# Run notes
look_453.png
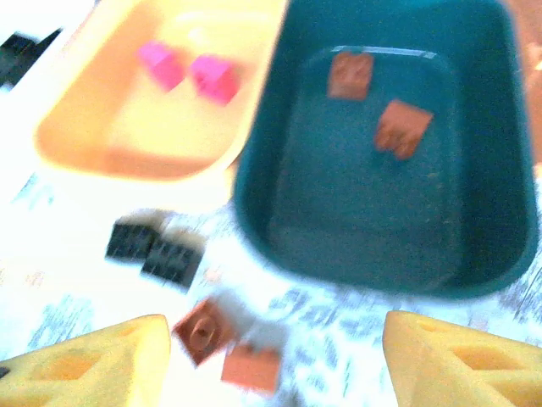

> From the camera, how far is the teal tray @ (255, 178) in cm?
21.1 cm
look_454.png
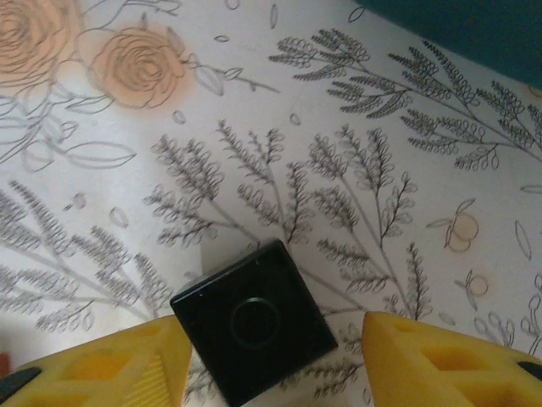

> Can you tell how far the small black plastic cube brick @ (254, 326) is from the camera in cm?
8.3 cm
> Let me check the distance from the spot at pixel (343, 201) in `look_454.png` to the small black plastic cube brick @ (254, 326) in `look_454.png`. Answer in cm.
5.0 cm
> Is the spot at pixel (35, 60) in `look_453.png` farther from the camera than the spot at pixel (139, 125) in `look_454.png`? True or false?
true
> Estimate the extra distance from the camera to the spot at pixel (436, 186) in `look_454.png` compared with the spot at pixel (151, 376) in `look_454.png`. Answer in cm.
4.8 cm
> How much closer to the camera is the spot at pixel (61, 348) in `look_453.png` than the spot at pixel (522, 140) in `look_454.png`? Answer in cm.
4.5 cm
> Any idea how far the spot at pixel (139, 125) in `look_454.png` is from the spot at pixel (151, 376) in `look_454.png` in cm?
7.4 cm
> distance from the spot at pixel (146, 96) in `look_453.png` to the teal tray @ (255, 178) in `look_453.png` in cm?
17.2 cm
